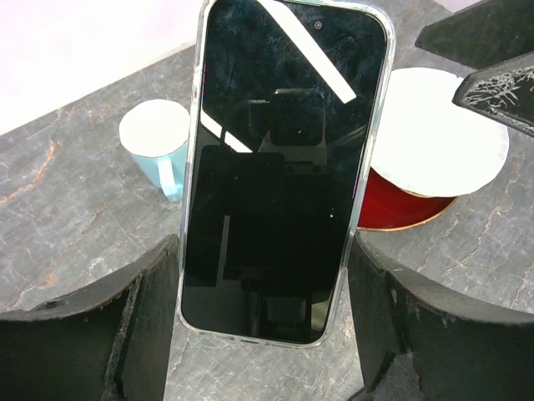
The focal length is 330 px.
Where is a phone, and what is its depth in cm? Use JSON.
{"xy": [292, 74], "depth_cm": 12.5}
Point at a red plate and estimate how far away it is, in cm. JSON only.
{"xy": [390, 209], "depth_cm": 44.8}
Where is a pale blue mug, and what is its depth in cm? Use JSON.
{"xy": [154, 129], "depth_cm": 37.6}
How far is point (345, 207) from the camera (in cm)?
13.6
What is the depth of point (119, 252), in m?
0.42
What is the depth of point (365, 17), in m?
0.12
